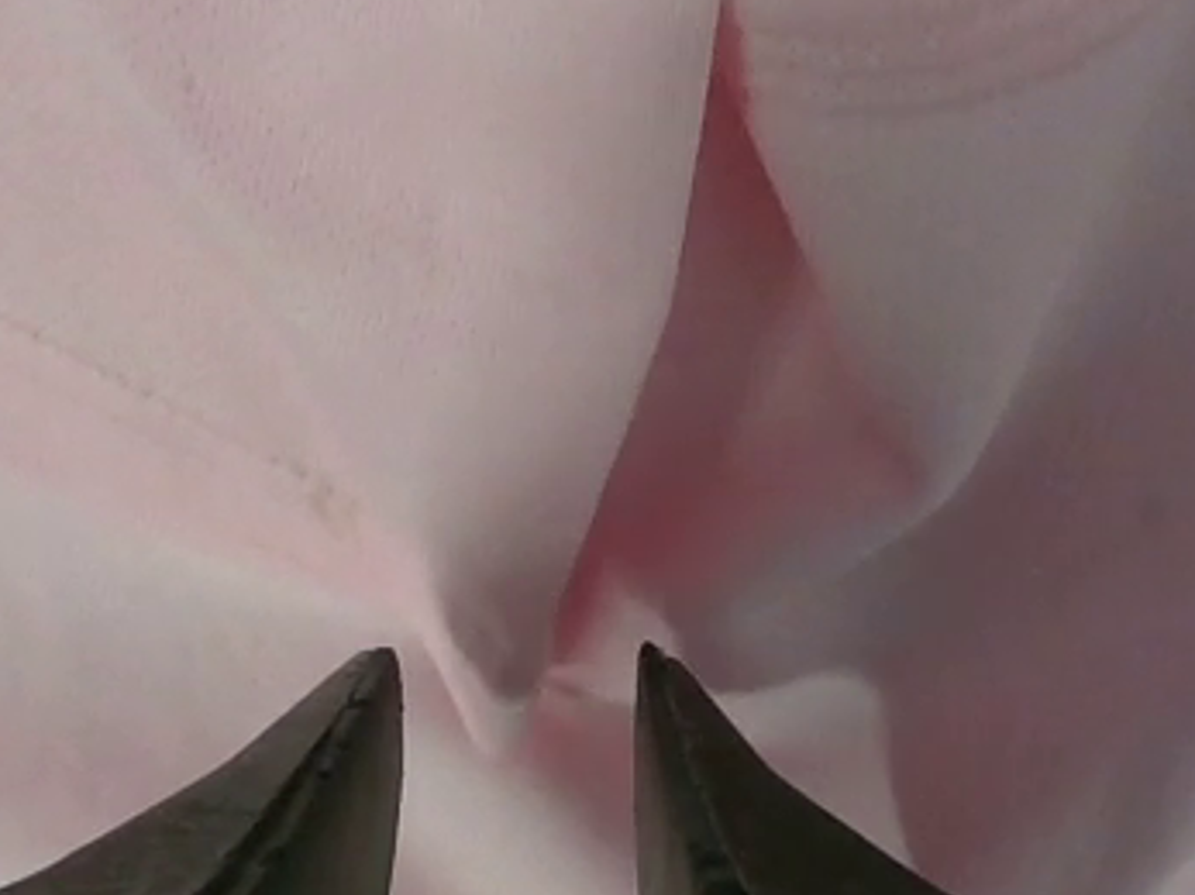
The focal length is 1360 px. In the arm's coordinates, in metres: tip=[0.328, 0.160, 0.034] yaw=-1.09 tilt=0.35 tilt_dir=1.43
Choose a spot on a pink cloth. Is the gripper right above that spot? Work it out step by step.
Pink cloth: at (941, 215)
Where the gripper would land: (521, 667)
Offset right in the image: about 0.036 m
Offset up in the image: about 0.056 m
Image right, in the arm's axes = (cos(yaw), sin(yaw)) = (cos(-1.09), sin(-1.09)) = (0.462, -0.887)
Image up, in the arm's axes = (-sin(yaw), cos(yaw)) = (0.887, 0.462)
Move = offset right * image right + offset up * image up = 0.036 * (0.462, -0.887) + 0.056 * (0.887, 0.462) = (0.066, -0.006) m
Target = tip + move = (0.328, 0.160) + (0.066, -0.006) = (0.394, 0.154) m
Distance to move = sqrt(0.066^2 + (-0.006)^2) = 0.066 m
Lined up (within 0.02 m)? 0.066 >= 0.02, so no
